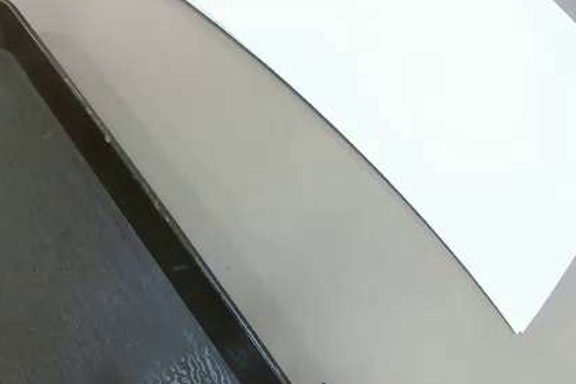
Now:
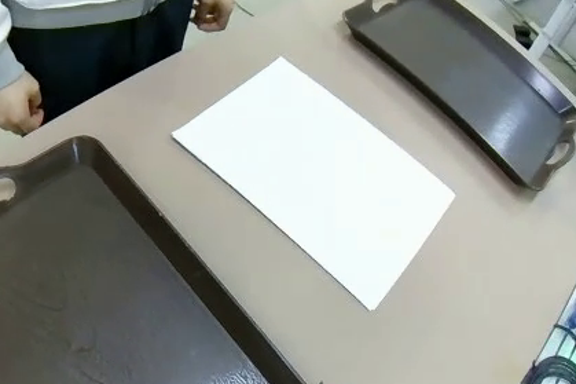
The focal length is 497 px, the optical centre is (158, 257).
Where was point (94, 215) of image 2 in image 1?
[5, 141]
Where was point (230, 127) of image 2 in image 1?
out of view
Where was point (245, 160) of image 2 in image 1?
[297, 17]
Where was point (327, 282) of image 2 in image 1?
[448, 278]
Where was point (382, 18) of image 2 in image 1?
out of view
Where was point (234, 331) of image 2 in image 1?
out of view
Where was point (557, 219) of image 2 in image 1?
out of view
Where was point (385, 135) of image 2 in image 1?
out of view
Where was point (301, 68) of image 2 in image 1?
out of view
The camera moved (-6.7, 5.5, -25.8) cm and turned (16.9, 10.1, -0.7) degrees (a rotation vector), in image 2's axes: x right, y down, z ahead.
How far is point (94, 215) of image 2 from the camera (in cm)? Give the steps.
Same point in image 1: (5, 141)
Lens distortion: too large to triangulate
Estimated depth: about 51.8 cm
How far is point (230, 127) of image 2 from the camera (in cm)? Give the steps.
Same point in image 1: out of view, so can't triangulate
Estimated depth: about 57.8 cm
